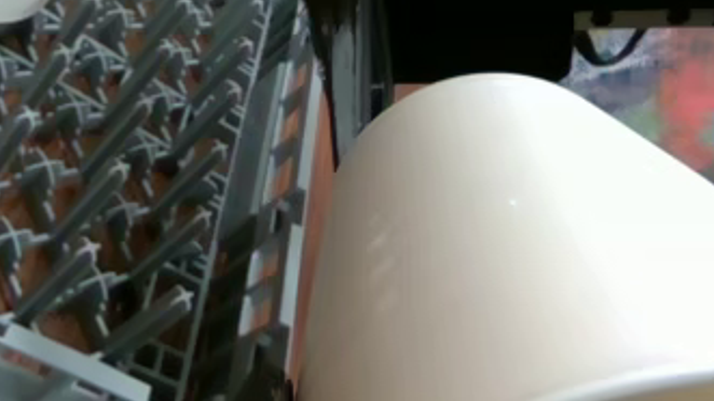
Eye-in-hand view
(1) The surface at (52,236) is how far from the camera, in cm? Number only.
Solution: 38.8
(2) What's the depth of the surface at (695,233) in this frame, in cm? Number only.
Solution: 7.1
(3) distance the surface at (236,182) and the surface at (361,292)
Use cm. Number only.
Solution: 42.1
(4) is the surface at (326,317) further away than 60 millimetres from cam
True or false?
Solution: true
